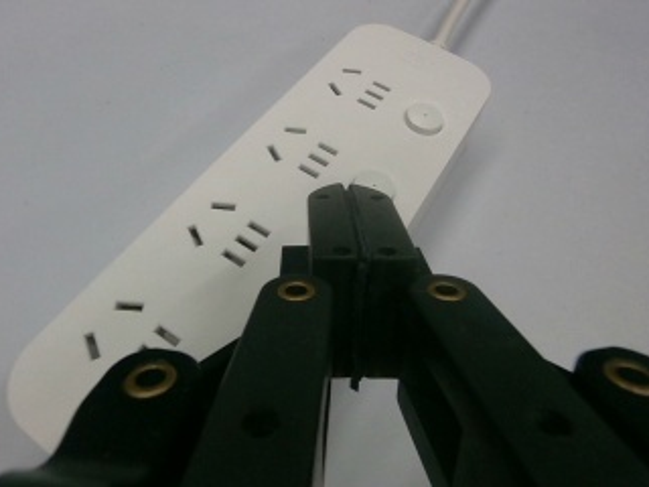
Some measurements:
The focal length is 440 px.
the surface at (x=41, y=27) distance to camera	0.232 metres
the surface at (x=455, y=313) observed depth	0.072 metres
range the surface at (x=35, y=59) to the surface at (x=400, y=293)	0.235 metres
